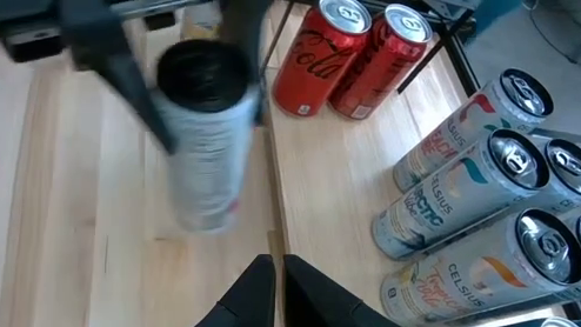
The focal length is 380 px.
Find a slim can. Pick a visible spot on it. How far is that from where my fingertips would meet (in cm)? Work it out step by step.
Where the fingertips would meet: pixel (285, 273), depth ≈ 10.9 cm
Slim can: pixel (515, 262), depth ≈ 24.7 cm
Forward = object depth − fingertip depth = 24.7 − 10.9 = 13.8 cm
Right of the fingertips ≈ 16.4 cm
Down from the fingertips ≈ 1.7 cm
Distance = √(forward² + right² + down²) = √(13.8² + 16.4² + 1.7²) = 21.5 cm
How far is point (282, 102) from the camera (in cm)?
43.9
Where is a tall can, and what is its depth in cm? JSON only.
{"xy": [511, 105], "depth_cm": 32.0}
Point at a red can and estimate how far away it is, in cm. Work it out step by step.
Position in the image: (329, 41)
Edges: (294, 42), (346, 68)
Apparent size = √((346 − 294)² + (68 − 42)²) = 58 px
Actual size ≈ 5.8 cm
Distance from the camera = focal length × actual size / apparent size = 380 × 5.8 / 58 = 38.0 cm
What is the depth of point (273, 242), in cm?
42.1
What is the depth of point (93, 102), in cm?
43.3
